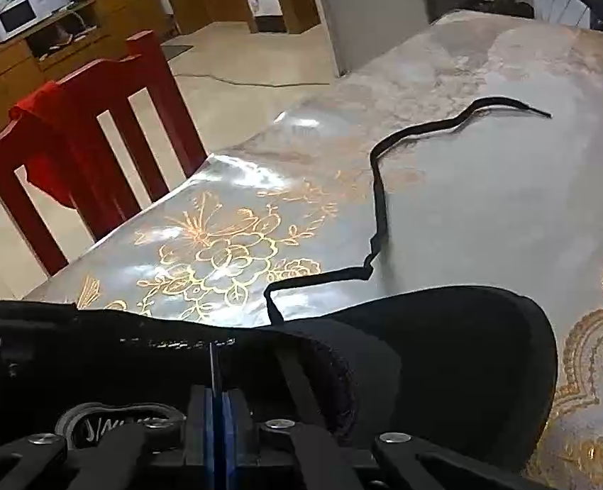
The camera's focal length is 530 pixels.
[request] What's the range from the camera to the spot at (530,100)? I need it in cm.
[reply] 42.5 centimetres
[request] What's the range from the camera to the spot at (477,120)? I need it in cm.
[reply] 41.5 centimetres
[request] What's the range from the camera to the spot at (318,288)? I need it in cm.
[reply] 30.7 centimetres
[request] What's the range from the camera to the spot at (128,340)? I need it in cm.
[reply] 16.7 centimetres
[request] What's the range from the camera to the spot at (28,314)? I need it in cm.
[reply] 15.0 centimetres
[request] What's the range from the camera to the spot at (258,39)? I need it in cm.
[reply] 334.2 centimetres
